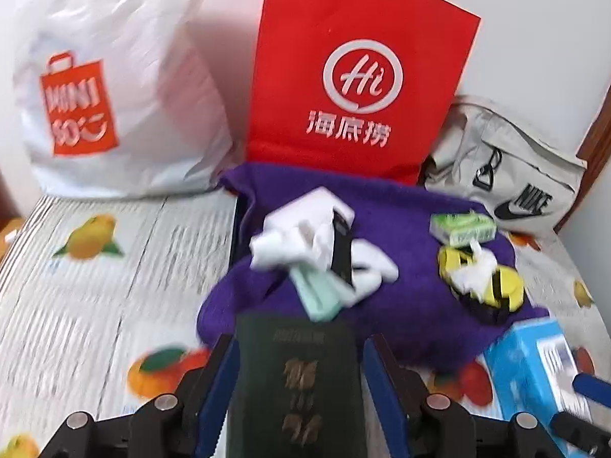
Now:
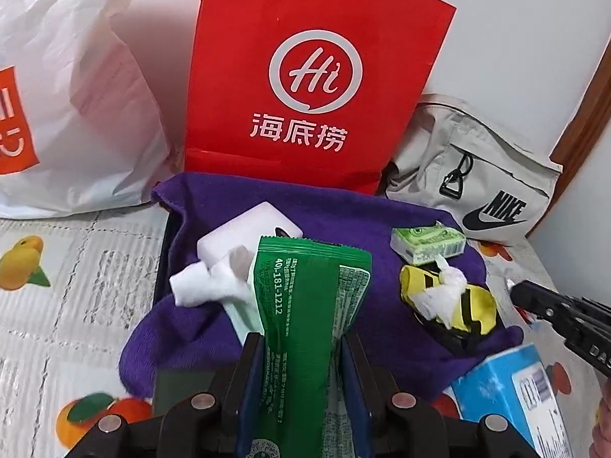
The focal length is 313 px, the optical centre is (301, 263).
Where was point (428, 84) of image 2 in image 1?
[459, 87]
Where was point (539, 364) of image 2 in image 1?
[562, 338]
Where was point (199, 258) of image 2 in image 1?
[268, 230]
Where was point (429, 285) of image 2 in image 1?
[463, 264]
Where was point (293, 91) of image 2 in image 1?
[343, 93]
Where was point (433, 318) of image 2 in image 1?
[467, 293]
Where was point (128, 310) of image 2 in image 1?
[200, 278]
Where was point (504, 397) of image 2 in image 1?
[529, 362]
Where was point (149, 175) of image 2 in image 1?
[216, 163]
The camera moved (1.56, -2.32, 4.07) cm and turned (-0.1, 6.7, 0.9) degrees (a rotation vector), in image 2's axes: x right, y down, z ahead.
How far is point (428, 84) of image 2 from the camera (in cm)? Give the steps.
Match in image 1: (459, 87)
Lens distortion: too large to triangulate
Depth by eye ≈ 38.2 cm
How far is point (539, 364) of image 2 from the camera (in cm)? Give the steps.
Match in image 1: (562, 338)
Lens distortion: too large to triangulate
Depth by eye ≈ 22.4 cm
